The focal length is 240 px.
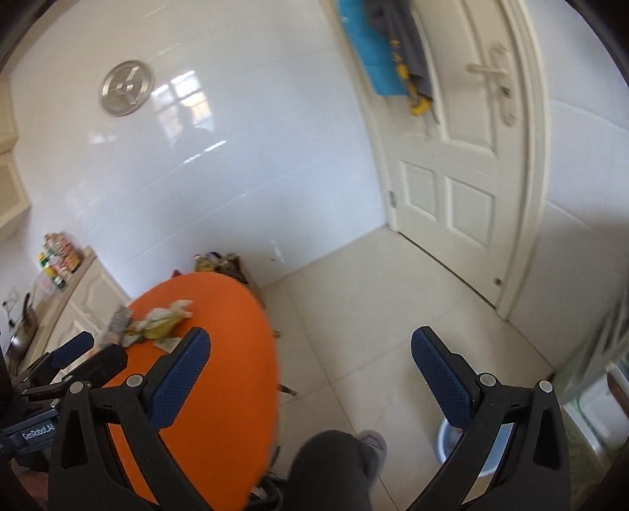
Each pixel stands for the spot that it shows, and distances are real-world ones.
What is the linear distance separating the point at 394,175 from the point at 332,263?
0.634 meters

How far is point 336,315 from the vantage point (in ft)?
3.808

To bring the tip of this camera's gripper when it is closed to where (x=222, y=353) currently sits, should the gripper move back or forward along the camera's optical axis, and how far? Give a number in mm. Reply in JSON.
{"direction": "forward", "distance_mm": 178}

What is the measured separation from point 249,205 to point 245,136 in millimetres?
357

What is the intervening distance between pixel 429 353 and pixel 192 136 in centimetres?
121.6

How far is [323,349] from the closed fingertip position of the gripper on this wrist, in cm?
98.1

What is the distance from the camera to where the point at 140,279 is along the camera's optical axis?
46.55 inches

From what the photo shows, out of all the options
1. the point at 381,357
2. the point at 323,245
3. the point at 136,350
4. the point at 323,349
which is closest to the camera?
the point at 136,350

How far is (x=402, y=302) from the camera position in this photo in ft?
3.545

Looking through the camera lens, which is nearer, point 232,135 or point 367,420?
point 367,420

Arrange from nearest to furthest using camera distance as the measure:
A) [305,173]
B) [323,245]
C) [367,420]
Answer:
1. [367,420]
2. [305,173]
3. [323,245]

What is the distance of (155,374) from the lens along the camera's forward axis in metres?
0.068

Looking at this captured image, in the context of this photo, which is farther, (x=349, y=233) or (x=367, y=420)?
(x=349, y=233)

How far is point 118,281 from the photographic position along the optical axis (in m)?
1.132

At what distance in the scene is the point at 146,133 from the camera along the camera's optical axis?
33.53 inches

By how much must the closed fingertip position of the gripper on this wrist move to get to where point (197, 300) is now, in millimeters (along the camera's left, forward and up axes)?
(212, 300, -43)

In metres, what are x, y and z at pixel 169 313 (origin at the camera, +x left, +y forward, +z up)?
(0.242, 0.370, -0.096)

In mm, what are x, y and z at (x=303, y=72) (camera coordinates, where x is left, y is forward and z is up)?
(20, 942, 927)

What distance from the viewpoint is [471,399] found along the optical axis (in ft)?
0.185

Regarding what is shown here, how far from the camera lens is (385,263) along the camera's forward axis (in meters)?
1.313

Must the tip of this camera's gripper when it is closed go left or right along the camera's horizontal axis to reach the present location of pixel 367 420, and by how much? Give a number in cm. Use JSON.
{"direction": "right", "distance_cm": 21.9}

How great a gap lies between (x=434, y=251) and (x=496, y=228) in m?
0.490

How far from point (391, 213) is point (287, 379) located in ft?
3.654

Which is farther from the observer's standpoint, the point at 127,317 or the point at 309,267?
the point at 309,267

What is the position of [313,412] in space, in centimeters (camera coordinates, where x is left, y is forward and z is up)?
(-2.3, 81.6, -60.4)

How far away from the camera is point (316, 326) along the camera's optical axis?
115.0cm

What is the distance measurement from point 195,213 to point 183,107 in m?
0.546
